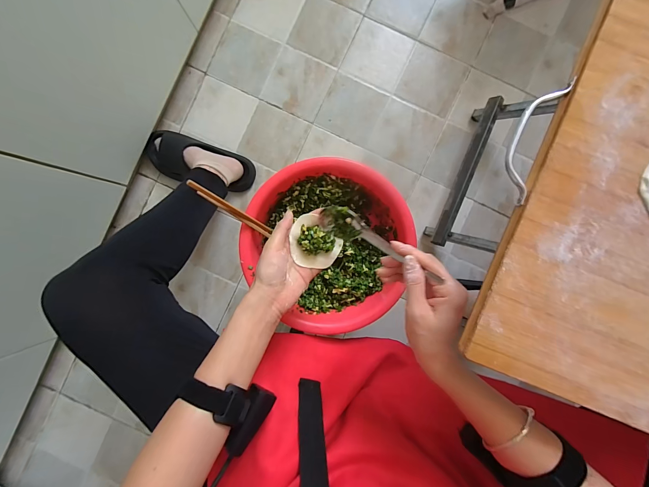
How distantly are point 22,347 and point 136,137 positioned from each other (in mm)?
589

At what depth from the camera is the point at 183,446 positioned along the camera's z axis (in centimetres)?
28.5

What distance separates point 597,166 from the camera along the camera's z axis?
0.750ft

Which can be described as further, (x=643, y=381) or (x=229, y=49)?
(x=229, y=49)

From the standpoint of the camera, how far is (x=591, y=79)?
0.741 feet

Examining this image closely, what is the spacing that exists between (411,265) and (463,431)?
21.8cm

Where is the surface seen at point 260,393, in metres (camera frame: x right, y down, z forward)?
(-0.076, 0.178, 0.359)

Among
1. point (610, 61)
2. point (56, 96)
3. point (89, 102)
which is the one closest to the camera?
point (610, 61)

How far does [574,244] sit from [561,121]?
9.3 centimetres

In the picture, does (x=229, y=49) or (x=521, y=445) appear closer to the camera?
(x=521, y=445)

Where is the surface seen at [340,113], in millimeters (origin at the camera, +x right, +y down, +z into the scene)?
(42, -344, 807)

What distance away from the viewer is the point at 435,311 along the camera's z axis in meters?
0.292

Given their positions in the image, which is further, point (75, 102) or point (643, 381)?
point (75, 102)

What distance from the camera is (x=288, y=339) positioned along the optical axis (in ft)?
1.624

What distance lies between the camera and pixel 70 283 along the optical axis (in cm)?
42.2

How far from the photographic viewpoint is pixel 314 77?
797mm

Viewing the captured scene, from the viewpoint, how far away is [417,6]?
31.09 inches

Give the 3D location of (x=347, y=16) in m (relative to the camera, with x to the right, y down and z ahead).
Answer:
(0.059, -0.593, 0.792)

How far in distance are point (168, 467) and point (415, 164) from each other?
0.765m

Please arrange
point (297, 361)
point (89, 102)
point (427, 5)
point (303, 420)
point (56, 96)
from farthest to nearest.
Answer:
1. point (427, 5)
2. point (89, 102)
3. point (56, 96)
4. point (297, 361)
5. point (303, 420)

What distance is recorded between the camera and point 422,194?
79.7 cm

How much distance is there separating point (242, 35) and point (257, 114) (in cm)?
20.8

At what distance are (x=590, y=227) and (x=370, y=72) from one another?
0.719m
